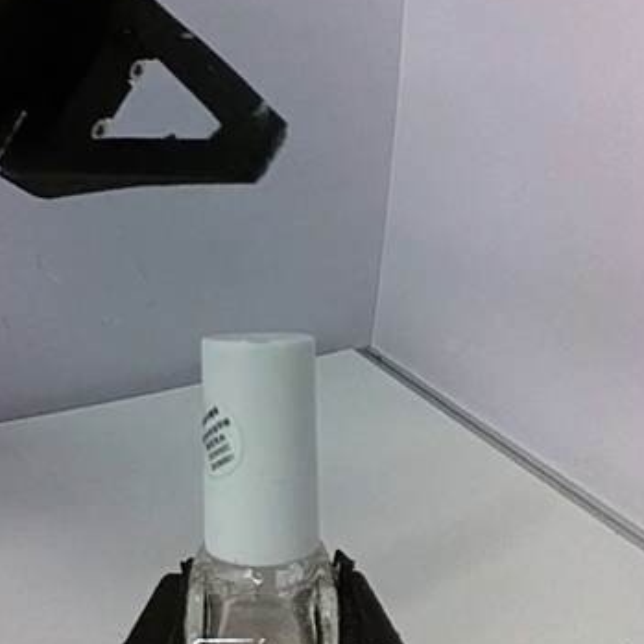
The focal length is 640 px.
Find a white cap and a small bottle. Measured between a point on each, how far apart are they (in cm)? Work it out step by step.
White cap: at (261, 375), depth ≈ 7.7 cm
Small bottle: at (264, 611), depth ≈ 7.7 cm
Difference in the image plane ≈ 3.3 cm
Depth difference = 7.7 - 7.7 = 0.0 cm
Distance = √(difference in the image plane² + depth difference²) = √(3.3² + 0.0²) = 3.3 cm
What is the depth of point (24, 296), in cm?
68.9
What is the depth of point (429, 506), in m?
0.595
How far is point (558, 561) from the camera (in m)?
0.509
